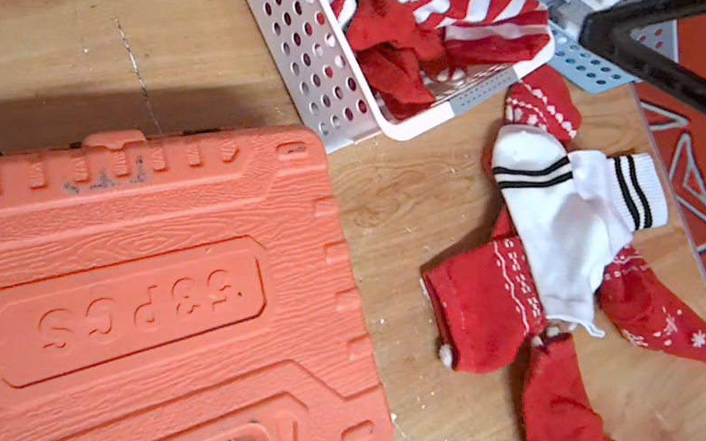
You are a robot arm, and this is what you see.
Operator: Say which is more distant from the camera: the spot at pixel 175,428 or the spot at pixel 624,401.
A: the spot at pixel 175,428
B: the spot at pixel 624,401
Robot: B
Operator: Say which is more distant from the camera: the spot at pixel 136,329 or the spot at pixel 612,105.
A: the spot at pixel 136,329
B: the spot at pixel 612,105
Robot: B
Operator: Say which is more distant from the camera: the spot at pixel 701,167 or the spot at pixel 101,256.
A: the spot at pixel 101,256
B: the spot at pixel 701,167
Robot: B
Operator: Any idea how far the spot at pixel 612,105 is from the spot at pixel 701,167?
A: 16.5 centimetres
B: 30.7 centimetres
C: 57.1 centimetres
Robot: A
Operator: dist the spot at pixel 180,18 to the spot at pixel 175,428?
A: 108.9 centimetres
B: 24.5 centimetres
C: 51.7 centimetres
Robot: B
